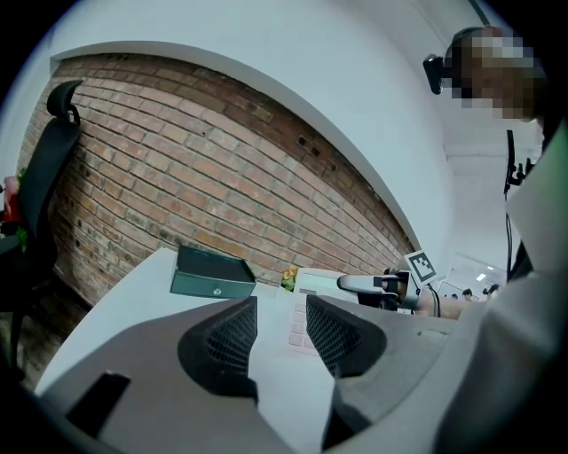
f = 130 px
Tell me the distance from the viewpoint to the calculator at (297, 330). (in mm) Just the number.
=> 165
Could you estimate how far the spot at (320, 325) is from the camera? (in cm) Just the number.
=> 7.9
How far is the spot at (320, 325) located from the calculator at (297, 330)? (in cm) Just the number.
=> 11.8
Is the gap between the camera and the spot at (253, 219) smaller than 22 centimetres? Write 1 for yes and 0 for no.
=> 0
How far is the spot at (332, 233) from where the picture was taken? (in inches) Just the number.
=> 26.4
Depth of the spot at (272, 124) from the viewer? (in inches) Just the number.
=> 18.4
